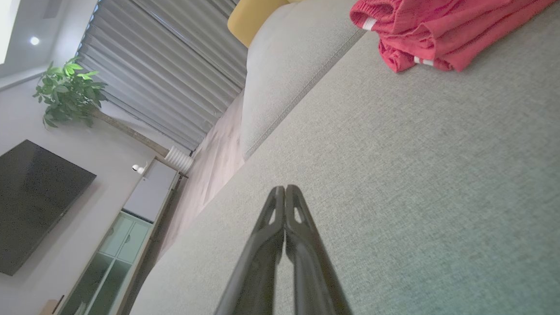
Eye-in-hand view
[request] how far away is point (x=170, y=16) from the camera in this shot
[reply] 321.3 centimeters
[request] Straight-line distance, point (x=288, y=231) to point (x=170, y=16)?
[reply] 392.2 centimeters
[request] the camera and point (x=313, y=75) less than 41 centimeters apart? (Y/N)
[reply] N
